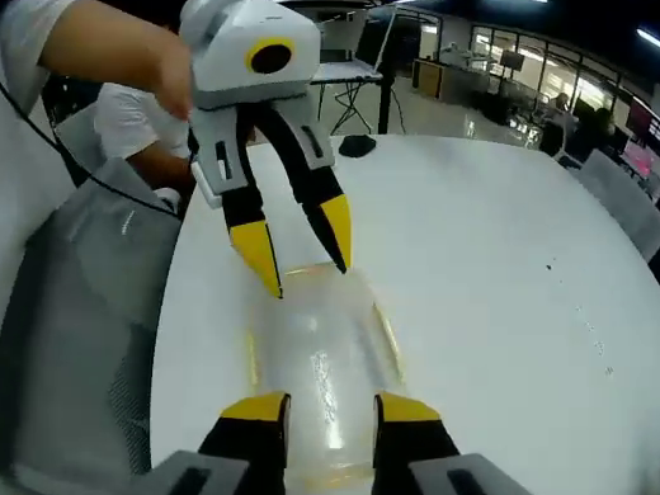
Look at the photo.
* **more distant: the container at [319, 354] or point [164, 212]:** point [164, 212]
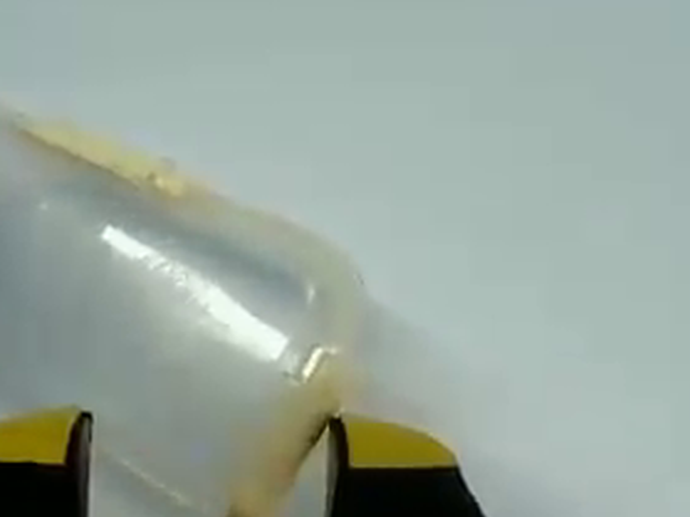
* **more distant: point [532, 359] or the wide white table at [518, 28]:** the wide white table at [518, 28]
